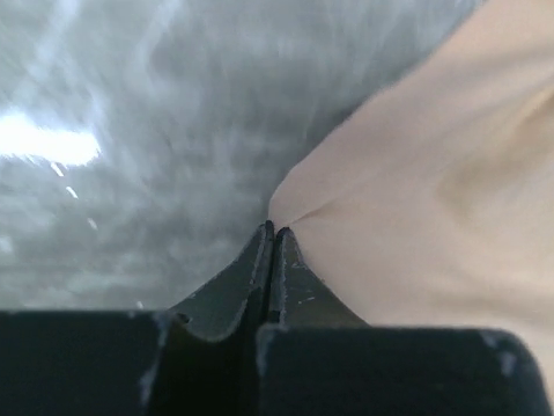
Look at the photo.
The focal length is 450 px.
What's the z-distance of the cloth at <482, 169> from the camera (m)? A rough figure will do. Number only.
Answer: 0.22
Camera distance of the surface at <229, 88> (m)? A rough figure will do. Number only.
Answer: 0.19
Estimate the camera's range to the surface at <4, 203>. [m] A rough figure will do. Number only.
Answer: 0.18
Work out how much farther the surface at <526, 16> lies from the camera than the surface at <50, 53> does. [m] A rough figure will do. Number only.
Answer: 0.03
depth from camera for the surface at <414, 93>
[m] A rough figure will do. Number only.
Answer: 0.20
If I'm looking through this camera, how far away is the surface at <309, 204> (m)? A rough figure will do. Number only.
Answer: 0.21
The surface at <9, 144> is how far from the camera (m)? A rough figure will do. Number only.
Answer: 0.17
